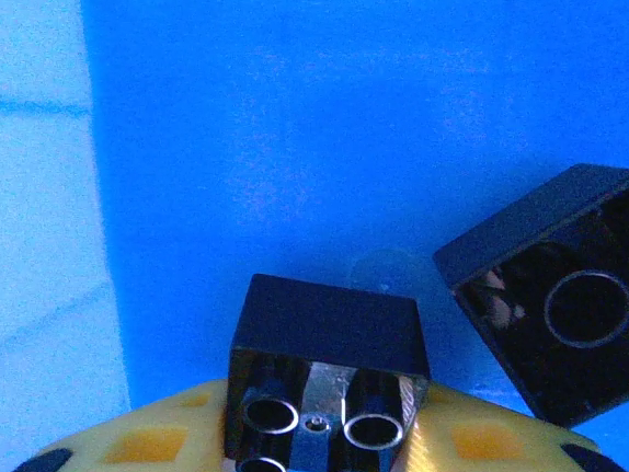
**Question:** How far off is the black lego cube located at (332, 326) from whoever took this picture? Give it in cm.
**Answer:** Close to 7.5 centimeters.

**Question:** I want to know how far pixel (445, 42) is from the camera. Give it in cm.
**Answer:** It's 8.2 centimeters away.

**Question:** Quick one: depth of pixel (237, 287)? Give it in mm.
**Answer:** 98 millimeters from the camera.

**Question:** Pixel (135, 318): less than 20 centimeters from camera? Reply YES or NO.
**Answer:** YES

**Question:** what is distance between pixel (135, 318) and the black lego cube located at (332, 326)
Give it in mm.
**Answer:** Close to 53 millimeters.

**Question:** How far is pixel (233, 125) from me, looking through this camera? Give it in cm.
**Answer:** 9.0 centimeters, roughly.

